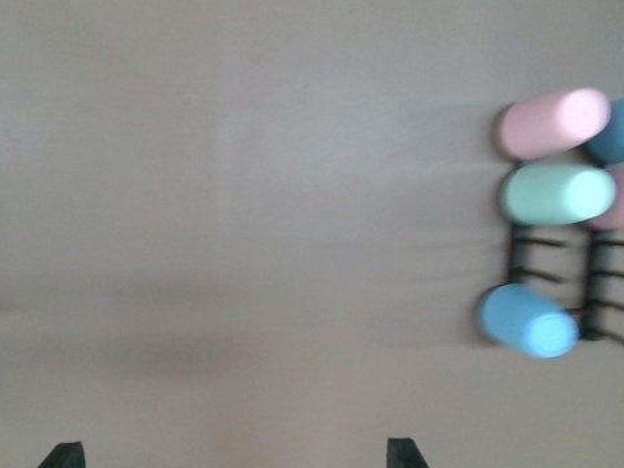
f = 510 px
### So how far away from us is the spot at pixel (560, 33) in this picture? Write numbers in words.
sixty-seven centimetres

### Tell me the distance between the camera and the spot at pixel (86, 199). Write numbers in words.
sixty-four centimetres

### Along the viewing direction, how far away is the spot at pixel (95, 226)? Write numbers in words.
sixty-five centimetres

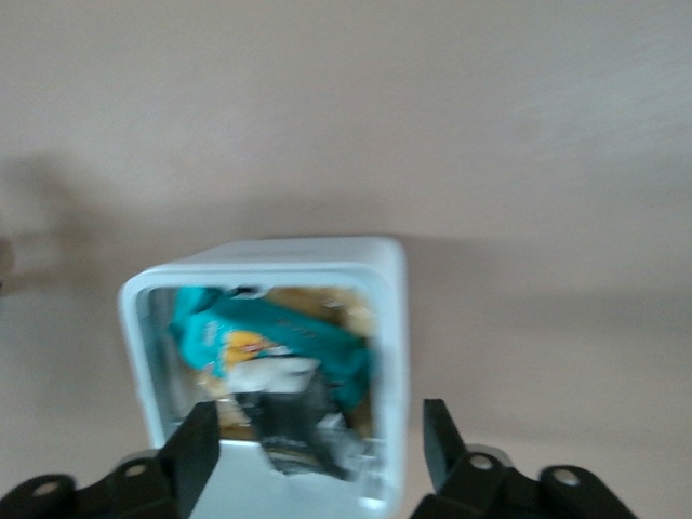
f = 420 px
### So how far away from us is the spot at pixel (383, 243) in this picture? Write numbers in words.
thirty centimetres

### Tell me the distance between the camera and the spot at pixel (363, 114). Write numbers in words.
twenty-nine centimetres

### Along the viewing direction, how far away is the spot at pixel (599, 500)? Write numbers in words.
nine centimetres

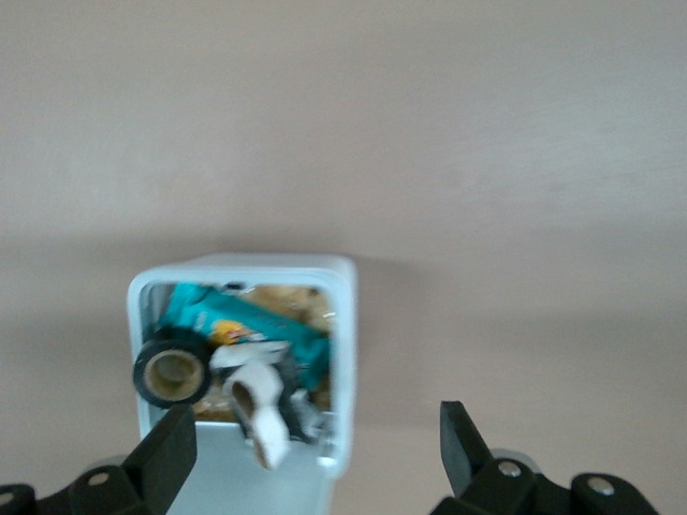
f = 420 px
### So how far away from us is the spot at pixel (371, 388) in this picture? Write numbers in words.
forty centimetres

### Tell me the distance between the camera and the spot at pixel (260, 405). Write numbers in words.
twenty-five centimetres

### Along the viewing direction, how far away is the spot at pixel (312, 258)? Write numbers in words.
thirty-five centimetres

